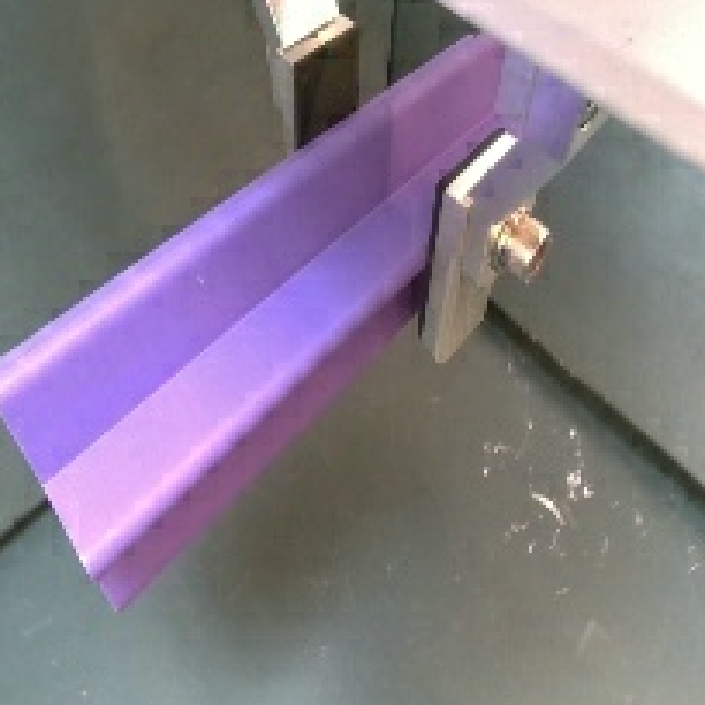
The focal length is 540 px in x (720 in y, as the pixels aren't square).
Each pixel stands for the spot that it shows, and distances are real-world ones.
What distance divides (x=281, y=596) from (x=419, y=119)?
0.129 metres

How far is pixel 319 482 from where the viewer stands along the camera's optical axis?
0.698 feet

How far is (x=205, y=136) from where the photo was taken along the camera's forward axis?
0.743 feet

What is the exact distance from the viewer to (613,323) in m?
0.220

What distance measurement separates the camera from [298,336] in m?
0.120

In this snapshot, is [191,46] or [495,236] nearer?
[495,236]

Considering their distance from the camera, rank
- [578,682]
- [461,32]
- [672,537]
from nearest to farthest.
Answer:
[578,682], [672,537], [461,32]

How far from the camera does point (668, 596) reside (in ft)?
0.635

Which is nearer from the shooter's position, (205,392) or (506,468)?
(205,392)

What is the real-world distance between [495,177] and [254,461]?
0.234ft

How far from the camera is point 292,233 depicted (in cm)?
12.9

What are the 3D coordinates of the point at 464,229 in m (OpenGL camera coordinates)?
(0.024, 0.020, -0.118)

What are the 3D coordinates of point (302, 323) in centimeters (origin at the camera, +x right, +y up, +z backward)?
(-1.1, 0.5, -12.3)

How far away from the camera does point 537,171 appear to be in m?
0.123

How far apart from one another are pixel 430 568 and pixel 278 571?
55 mm

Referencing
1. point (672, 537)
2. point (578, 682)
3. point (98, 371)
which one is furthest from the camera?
point (672, 537)

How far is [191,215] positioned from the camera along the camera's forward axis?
0.225 metres

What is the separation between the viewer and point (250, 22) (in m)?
0.234

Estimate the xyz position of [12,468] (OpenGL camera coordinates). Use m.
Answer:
(-0.125, -0.032, -0.194)

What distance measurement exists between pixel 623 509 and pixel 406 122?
0.464 feet

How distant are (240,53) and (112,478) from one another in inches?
6.82

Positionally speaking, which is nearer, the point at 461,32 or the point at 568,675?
the point at 568,675

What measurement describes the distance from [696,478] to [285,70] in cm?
18.3
